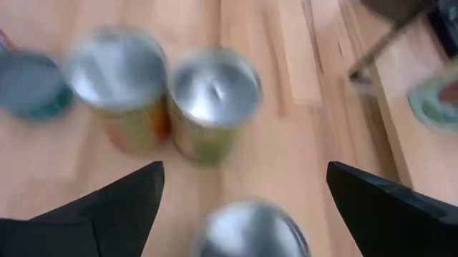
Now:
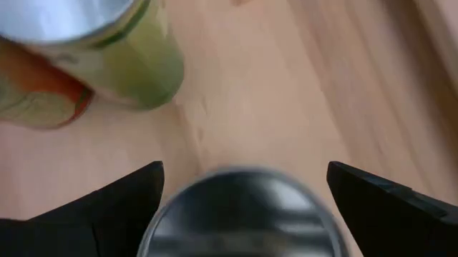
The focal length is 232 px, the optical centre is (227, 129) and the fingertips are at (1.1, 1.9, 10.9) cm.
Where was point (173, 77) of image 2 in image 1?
[227, 150]
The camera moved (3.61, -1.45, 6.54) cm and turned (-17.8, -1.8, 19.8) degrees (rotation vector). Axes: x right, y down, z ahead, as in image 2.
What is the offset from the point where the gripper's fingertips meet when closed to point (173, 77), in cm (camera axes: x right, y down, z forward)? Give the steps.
Same point in image 1: (227, 150)
Lens distortion: small
With the camera's turn undone = (227, 150) rotated by (17.8, 1.8, -19.8) degrees = (229, 76)
Disparity in x = 229 - 173 = 56 px
Pixels from centre = 229 - 227 = 2 px
Depth = (focal length * move right - pixels from centre * move ahead) / disparity = (232 * 3.61 - 2 * 6.54) / 56 = (837.52 - 13.08) / 56 = 824.44 / 56 = 14.7 cm
Right of the camera = (x - centre x) * depth / focal length = (173 - 227) * 14.7 / 232 = -3.4 cm
Down from the camera = (y - centre y) * depth / focal length = (77 - 129) * 14.7 / 232 = -3.3 cm
Offset = (right, down, depth) - fingertips = (-3.4, -3.3, 14.7) - (1.1, 1.9, 10.9) = (-4.5, -5.2, 3.8) cm
Between the fingers? no
